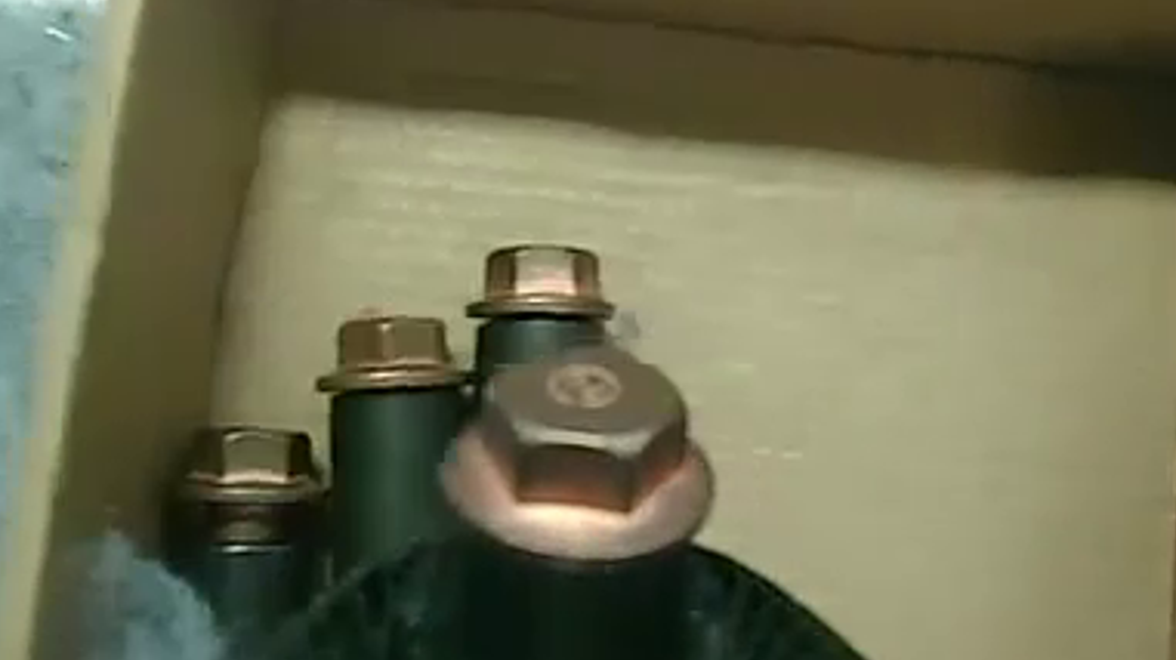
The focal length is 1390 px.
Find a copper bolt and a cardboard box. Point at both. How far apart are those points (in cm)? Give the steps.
Copper bolt: pixel (532, 276), depth ≈ 18.5 cm
Cardboard box: pixel (1013, 229), depth ≈ 20.9 cm
Offset in the image plane ≈ 7.1 cm
Depth offset = 20.9 - 18.5 = 2.4 cm
Straight-line distance = √(offset in the image plane² + depth offset²) = √(7.1² + 2.4²) = 7.5 cm
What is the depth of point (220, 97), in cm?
18.1
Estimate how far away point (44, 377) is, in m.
0.146
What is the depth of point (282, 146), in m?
0.203
